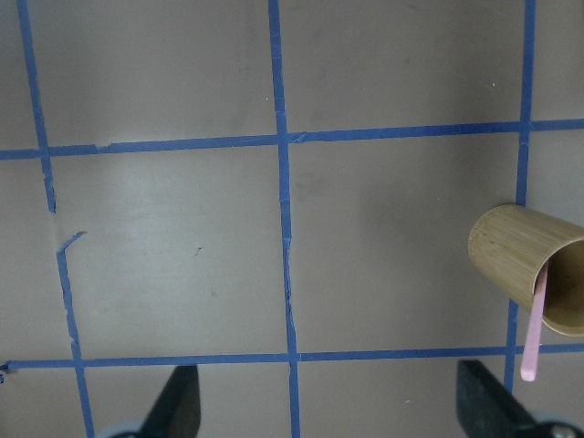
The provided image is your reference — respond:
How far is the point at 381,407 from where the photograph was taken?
0.482 metres

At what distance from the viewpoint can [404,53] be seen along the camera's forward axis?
404 mm

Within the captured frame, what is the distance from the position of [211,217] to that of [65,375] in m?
0.258

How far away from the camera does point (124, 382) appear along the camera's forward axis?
1.590ft

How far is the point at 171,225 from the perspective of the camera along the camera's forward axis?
44.5 centimetres

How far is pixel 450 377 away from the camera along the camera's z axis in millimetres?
472

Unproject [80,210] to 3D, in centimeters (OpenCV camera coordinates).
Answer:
(-22.8, -0.6, 44.4)

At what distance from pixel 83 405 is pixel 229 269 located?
0.246 m

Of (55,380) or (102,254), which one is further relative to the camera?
(55,380)

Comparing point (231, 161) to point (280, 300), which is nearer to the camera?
point (231, 161)

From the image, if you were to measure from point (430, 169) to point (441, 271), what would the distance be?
0.110 metres

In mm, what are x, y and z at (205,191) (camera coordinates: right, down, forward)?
(-95, -26, 436)

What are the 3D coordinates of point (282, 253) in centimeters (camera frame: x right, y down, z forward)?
(-1.6, 3.9, 44.8)

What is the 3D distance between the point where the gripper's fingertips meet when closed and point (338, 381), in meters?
0.344

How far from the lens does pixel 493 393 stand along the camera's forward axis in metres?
0.121

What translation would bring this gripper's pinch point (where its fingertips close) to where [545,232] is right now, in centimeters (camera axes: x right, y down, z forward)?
(18.9, -4.7, 17.9)

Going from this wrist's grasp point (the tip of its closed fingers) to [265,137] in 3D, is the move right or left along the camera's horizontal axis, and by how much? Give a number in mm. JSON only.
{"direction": "left", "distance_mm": 42}

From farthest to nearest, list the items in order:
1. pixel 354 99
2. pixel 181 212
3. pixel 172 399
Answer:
pixel 181 212, pixel 354 99, pixel 172 399

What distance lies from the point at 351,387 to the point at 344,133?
0.282 m

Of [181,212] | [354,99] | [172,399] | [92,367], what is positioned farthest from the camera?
[92,367]

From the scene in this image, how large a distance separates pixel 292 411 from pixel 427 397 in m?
0.155

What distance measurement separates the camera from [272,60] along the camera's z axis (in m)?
0.408

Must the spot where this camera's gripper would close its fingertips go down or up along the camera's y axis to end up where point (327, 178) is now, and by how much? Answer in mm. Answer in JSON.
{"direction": "up", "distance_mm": 99}

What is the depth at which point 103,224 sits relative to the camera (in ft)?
1.466

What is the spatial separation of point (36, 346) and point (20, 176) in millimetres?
194

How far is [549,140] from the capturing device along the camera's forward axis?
0.417 metres

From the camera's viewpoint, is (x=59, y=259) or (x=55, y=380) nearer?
(x=59, y=259)
